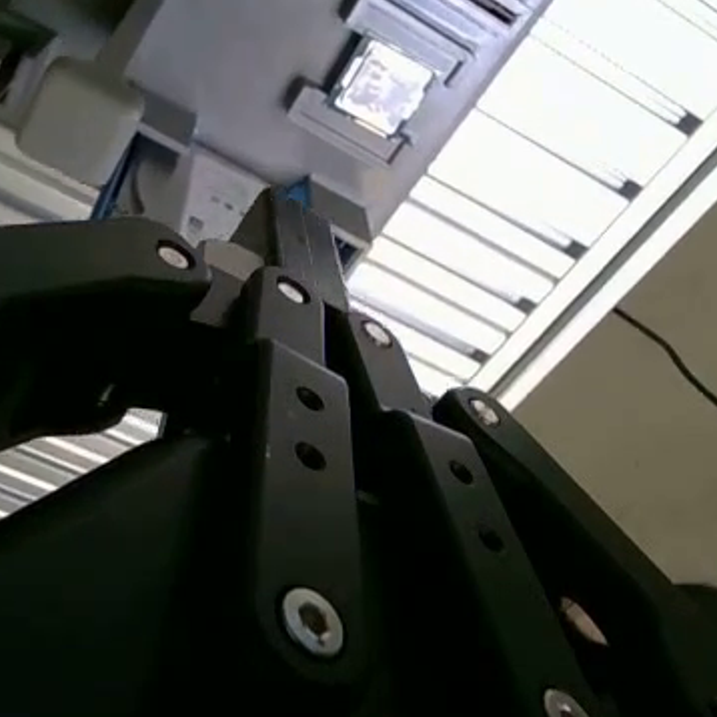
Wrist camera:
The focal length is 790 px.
> Looking at the picture, what's the actual width of the small square silver processor chip at (385, 85)? Round it.
0.04 m
